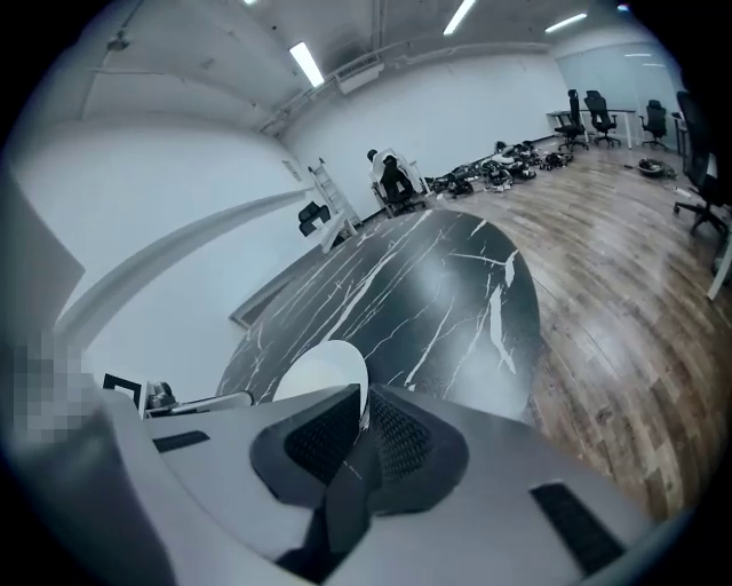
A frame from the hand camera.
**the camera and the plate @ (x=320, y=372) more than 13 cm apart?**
Yes.

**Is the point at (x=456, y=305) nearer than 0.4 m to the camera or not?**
Yes.

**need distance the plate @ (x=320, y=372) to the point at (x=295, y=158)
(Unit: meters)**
Just about 4.651 m.

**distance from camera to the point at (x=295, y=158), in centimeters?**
315.1 cm, roughly.

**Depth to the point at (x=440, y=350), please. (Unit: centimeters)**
It's 14.8 cm away.

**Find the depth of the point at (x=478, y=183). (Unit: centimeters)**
Around 220.8 cm.

